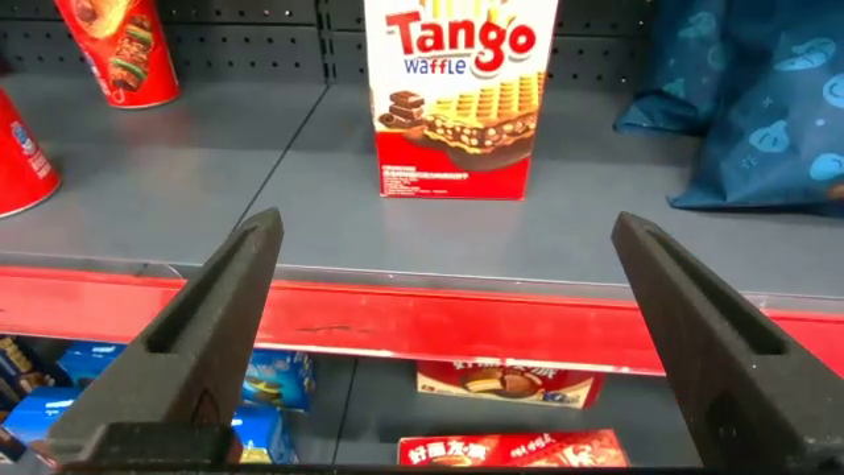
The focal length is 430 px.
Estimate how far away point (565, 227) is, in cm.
28.8
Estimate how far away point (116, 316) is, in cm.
25.3
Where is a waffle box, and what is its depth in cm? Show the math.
Location: (459, 91)
Edge pixels: (372, 100), (542, 100)
Size in the image = 542 - 372 = 170 px
Actual size ≈ 10.8 cm
Distance = focal length * actual size / size in the image = 430 * 10.8 / 170 = 27.3 cm
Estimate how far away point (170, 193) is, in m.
0.310
